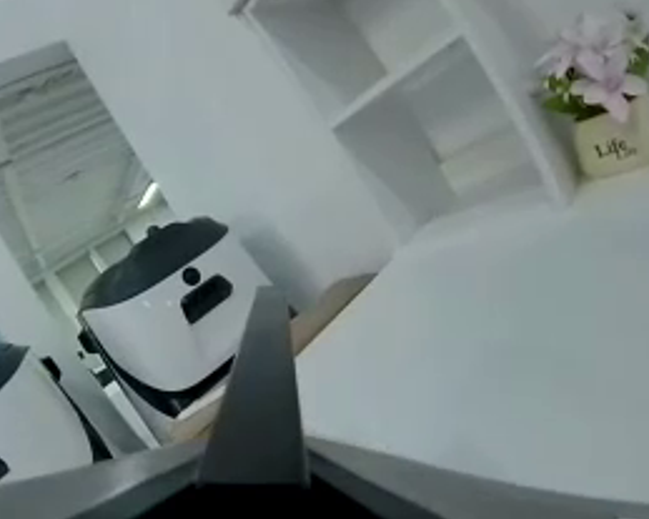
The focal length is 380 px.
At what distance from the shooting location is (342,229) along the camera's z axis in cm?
105.2

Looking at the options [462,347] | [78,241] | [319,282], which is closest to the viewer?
[462,347]

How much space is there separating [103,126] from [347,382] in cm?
345.0

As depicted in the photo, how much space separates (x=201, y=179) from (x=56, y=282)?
394.6 cm

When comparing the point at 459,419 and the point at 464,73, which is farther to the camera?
the point at 464,73

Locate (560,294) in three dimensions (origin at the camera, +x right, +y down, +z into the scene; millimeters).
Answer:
(202, 30, 304)

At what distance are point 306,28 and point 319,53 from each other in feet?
0.18

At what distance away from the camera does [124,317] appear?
0.91 metres

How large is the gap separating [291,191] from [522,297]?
84.7cm

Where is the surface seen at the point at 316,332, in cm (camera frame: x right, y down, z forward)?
(-1.5, 15.6, 80.6)

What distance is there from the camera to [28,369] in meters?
0.72

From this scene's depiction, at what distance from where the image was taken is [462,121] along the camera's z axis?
26.98 inches

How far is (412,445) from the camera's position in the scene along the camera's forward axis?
253 mm

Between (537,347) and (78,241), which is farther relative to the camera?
(78,241)

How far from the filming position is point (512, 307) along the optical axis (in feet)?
1.09

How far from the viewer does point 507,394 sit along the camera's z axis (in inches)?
9.60

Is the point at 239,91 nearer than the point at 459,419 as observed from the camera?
No

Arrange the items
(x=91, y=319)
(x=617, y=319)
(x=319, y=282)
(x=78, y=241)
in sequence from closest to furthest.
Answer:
(x=617, y=319)
(x=91, y=319)
(x=319, y=282)
(x=78, y=241)

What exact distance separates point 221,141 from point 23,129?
7.028ft

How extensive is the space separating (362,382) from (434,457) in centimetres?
13.7

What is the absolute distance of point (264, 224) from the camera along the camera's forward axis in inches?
50.94

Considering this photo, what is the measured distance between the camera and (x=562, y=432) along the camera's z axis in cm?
19.2

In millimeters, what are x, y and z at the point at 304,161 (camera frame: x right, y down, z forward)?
(-51, -264, 1003)
